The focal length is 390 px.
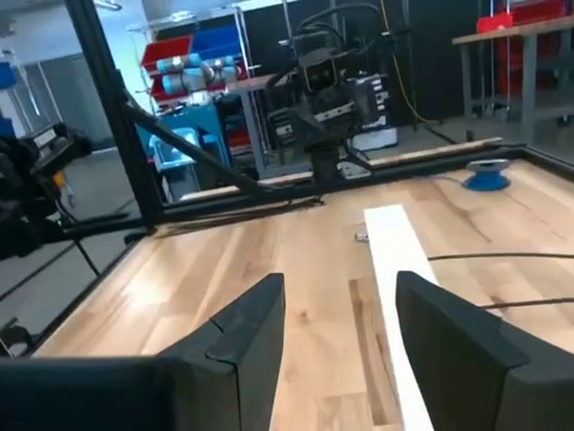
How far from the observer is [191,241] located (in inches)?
25.88

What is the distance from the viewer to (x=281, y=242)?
22.71 inches

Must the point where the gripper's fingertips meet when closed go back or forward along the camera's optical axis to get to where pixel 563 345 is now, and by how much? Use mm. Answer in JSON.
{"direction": "forward", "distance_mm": 181}

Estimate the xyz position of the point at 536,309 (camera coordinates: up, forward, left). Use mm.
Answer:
(-84, 333, -223)

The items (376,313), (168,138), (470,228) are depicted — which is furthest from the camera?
(168,138)

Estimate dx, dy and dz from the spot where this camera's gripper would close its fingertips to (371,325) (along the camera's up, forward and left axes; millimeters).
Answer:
(-85, 255, -64)

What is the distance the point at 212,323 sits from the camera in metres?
0.073

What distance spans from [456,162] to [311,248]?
0.365 meters

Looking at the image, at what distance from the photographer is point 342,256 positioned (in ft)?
1.625

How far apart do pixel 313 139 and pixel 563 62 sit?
3.535 metres

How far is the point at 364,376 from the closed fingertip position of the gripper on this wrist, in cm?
23.2

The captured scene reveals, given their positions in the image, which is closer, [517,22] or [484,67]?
[517,22]

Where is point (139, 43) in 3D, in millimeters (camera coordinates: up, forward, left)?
(1562, 3577, 1340)

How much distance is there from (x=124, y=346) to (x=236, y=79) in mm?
2885

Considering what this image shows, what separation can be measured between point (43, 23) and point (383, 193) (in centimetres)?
440.0

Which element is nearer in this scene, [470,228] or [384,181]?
[470,228]

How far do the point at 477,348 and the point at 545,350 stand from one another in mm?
11

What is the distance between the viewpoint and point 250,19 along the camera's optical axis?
3.434 meters

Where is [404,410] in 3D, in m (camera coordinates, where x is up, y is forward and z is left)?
(-0.138, 0.271, -0.084)

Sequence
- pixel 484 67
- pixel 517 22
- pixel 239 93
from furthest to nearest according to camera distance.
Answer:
pixel 484 67 → pixel 517 22 → pixel 239 93

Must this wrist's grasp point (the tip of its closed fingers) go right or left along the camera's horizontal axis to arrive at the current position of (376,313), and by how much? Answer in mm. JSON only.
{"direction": "right", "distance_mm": 72}

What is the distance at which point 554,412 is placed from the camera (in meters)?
0.048

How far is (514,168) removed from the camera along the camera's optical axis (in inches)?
26.15

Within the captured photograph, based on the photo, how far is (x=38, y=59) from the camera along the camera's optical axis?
390.5 cm

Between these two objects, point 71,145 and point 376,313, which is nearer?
point 376,313

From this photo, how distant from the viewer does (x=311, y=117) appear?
55.2 centimetres

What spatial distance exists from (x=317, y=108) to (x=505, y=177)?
12.79 inches
